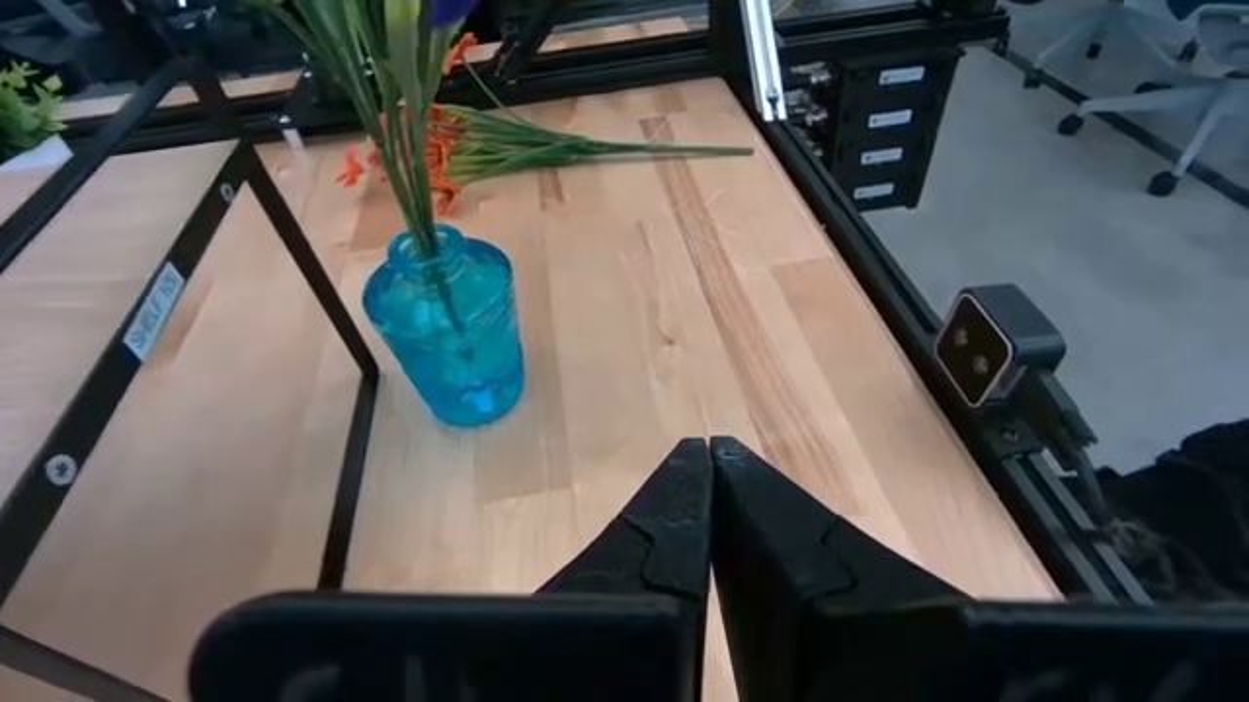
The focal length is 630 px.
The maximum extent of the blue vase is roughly 4.1 in.
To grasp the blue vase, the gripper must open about 2.6 in.
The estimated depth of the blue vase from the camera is 11.2 in.
